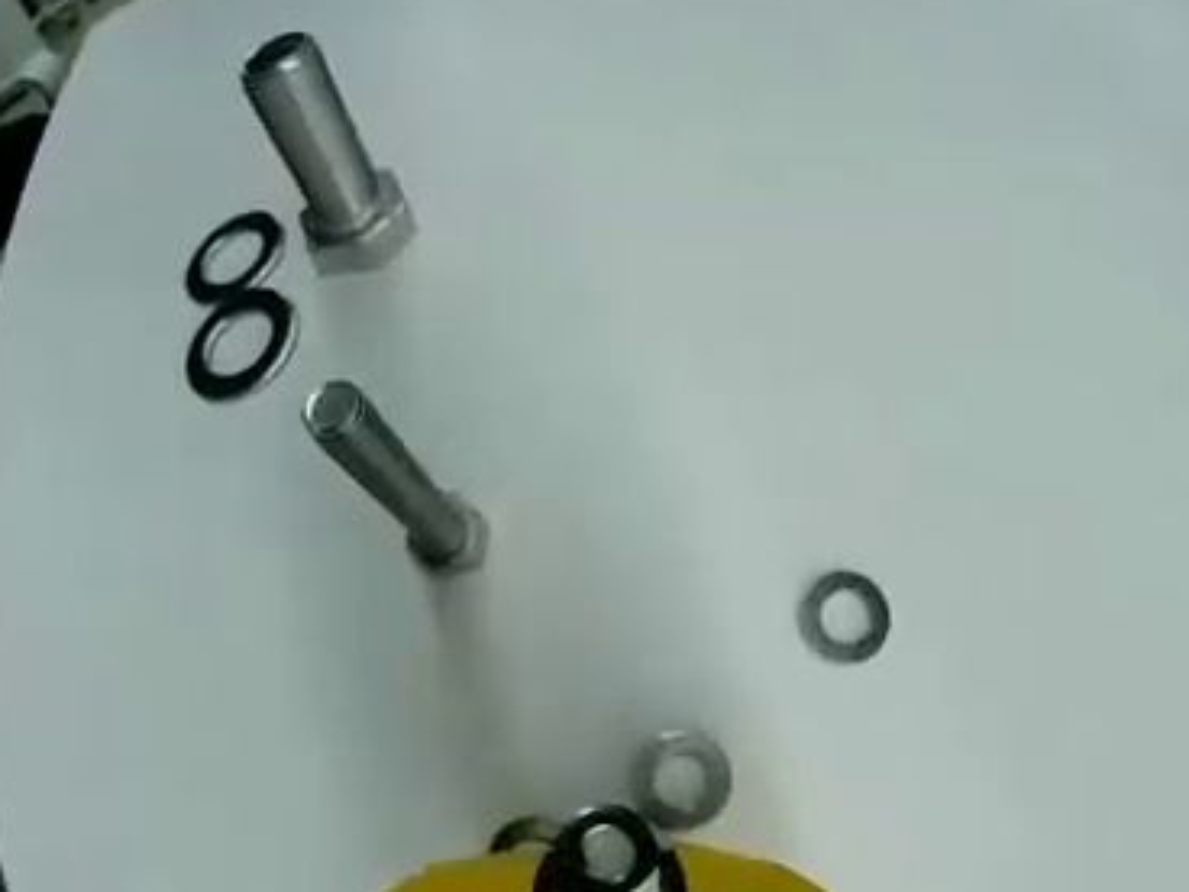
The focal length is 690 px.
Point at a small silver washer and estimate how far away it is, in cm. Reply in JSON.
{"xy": [696, 744], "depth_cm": 12.7}
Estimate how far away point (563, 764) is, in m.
0.128
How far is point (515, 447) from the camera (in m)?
0.148
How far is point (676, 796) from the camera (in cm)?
12.5
